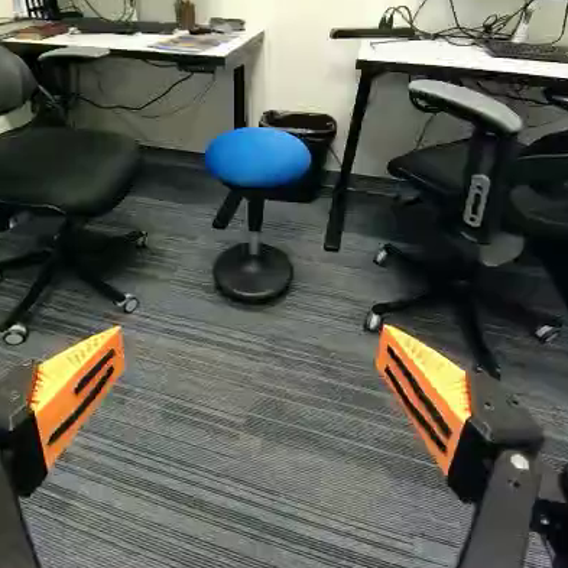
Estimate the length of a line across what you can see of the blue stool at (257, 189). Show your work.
Actual span ≈ 60.4 cm
Opposite edges: (257, 127), (257, 302)
Span in the image = 302 - 127 = 175 px
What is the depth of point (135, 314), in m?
1.293
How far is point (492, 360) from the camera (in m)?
1.070
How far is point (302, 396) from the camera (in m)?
1.050
